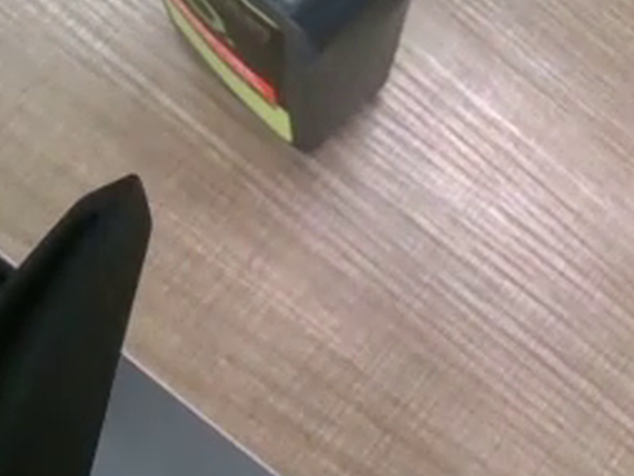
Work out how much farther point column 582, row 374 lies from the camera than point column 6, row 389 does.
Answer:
0.157 m.
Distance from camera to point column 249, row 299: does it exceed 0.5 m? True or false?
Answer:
False.
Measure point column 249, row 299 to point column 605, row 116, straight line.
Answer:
0.125 m.
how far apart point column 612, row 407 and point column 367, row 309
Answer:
0.082 m.
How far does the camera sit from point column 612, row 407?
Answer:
0.243 m.
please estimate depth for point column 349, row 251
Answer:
0.247 m.
